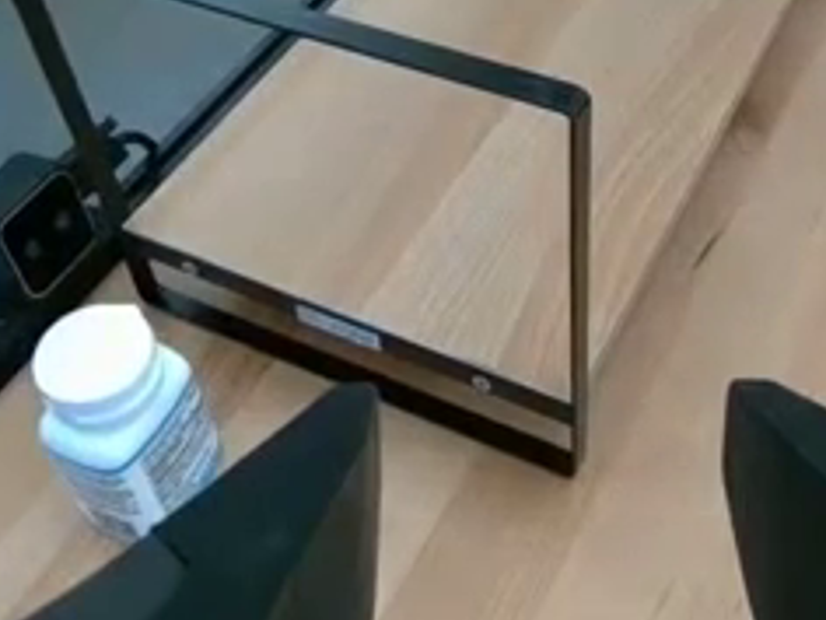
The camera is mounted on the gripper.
<question>What would you say the width of the white round bottle cap at (99, 341) is? Reply in plain English.</question>
<answer>3.7 cm wide.</answer>
